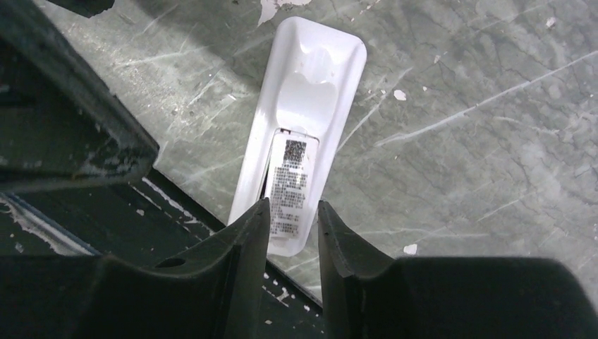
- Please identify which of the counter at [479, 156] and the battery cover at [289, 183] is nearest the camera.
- the battery cover
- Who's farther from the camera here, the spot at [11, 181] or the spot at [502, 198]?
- the spot at [502, 198]
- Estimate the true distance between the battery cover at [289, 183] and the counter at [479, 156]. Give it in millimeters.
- 127mm
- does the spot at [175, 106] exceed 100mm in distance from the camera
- yes
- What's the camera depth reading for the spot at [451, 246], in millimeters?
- 215mm
